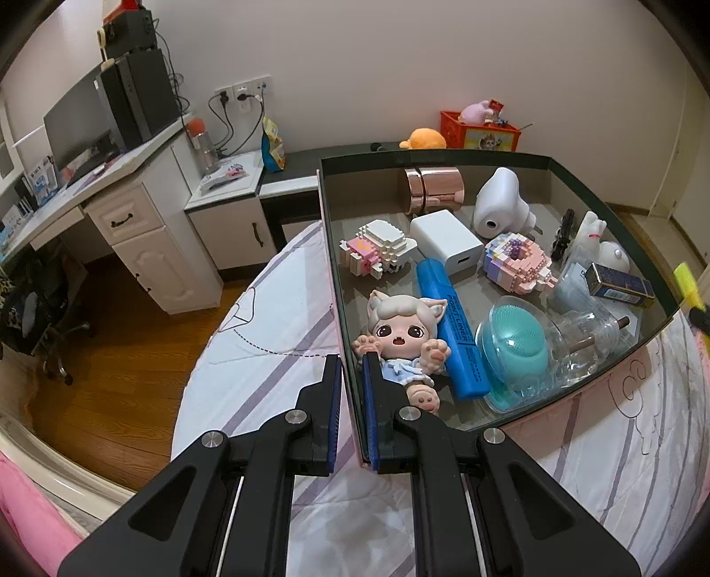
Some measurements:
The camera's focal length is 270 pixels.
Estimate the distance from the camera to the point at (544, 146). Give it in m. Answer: 1.116 m.
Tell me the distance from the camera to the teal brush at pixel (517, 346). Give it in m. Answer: 0.130 m.
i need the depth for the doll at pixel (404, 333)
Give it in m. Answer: 0.134 m.
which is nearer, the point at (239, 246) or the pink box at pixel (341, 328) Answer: The pink box at pixel (341, 328).
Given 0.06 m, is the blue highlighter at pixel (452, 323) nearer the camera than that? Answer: No.
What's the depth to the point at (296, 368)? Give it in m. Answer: 0.165 m.
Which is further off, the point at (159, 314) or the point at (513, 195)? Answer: The point at (159, 314).
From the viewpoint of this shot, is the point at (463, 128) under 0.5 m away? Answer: No.
